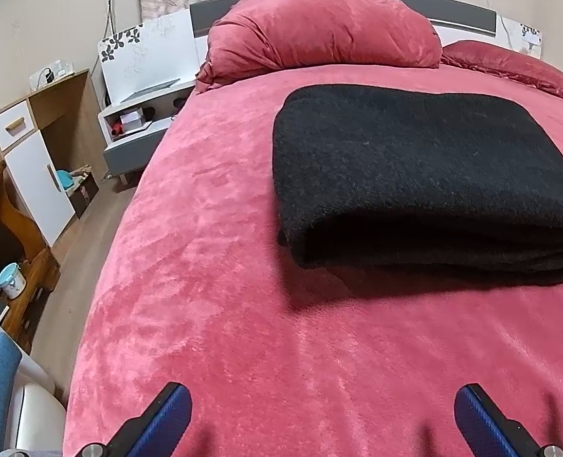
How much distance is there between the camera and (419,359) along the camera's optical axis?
0.532ft

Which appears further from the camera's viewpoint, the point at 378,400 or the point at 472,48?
the point at 472,48

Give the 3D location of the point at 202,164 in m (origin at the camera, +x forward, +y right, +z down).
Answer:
(0.416, -0.107, -0.089)

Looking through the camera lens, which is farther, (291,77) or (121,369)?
(291,77)

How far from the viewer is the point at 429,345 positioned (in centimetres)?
16.7

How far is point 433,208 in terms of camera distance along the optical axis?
0.16 metres

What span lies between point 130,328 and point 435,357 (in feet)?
0.72

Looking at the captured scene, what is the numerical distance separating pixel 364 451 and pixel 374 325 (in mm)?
80

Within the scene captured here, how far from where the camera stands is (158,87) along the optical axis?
161.6 centimetres

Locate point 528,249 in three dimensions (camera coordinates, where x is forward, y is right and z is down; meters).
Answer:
(0.171, 0.169, 0.006)

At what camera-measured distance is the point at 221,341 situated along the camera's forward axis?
0.646 feet

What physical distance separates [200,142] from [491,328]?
0.47 metres

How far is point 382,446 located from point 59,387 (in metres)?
1.05

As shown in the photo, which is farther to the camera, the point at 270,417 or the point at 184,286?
the point at 184,286

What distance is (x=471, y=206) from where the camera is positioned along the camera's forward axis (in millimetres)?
156

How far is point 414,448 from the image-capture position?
12.2cm

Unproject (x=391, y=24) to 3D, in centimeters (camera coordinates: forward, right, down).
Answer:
(95.0, 36.3, -77.8)

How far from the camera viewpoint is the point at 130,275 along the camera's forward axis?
0.27 metres

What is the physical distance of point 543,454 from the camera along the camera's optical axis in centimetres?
4.6

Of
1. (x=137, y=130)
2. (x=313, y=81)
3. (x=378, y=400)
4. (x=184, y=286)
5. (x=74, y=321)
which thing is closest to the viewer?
(x=378, y=400)

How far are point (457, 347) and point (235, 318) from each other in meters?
0.15

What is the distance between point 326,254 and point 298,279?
0.06 m

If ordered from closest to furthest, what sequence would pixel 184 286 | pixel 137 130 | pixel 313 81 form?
pixel 184 286
pixel 313 81
pixel 137 130
